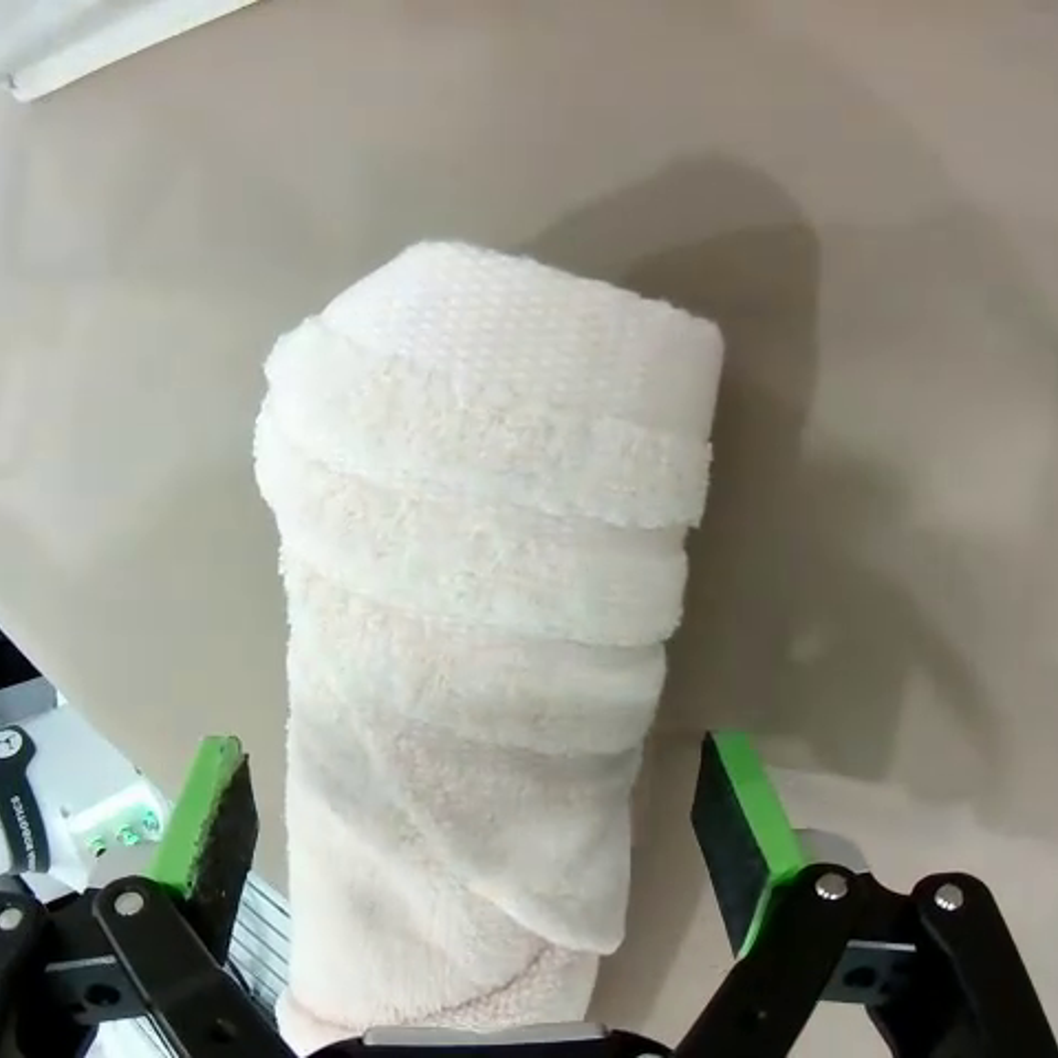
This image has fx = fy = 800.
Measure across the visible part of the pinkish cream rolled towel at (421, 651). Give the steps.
Physical span ≈ 6.4 cm
Edges: (289, 637), (664, 678)
Apparent span = √((664 - 289)² + (678 - 637)²) = 377 px
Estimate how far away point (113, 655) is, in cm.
32.8
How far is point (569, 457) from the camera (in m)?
0.110
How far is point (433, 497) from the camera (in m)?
0.113
